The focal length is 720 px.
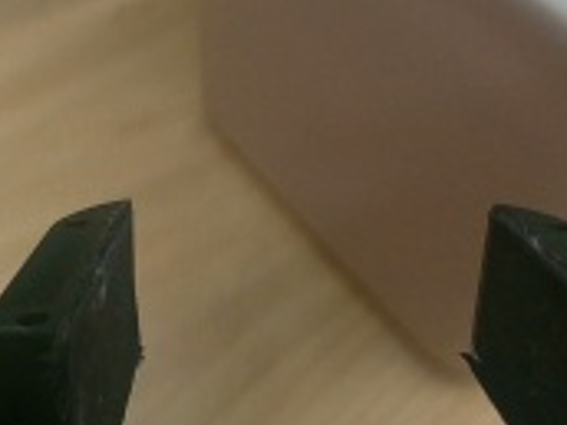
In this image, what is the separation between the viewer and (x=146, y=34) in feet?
0.97

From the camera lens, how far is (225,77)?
0.23 m

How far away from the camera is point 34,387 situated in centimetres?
6.8

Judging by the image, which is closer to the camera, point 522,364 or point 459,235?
point 522,364

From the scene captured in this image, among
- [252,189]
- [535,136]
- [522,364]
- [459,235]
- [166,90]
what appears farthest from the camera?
[166,90]

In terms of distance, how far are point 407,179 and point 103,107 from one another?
13.6cm

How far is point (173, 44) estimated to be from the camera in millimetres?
292

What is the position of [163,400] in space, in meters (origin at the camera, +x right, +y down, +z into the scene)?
(-0.035, 0.055, 0.206)

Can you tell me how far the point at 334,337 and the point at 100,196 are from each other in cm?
9.4

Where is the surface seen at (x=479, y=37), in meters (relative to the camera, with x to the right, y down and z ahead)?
(0.037, -0.033, 0.138)

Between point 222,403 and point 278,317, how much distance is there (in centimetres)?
3.3

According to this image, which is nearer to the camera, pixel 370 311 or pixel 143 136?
pixel 370 311

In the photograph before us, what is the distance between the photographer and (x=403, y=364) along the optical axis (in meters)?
0.22

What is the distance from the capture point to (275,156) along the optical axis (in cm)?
23.1

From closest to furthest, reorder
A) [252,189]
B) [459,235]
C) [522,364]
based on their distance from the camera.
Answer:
[522,364], [459,235], [252,189]

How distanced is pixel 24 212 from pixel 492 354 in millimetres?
184

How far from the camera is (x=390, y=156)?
0.18 meters

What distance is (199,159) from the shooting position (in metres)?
0.26

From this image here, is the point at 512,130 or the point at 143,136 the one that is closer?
the point at 512,130

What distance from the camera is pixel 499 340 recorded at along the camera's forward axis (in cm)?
9.6

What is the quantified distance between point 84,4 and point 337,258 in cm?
15.9

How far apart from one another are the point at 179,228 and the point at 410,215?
0.282 feet

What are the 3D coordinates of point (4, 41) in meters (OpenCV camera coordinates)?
(-0.113, -0.069, 0.285)
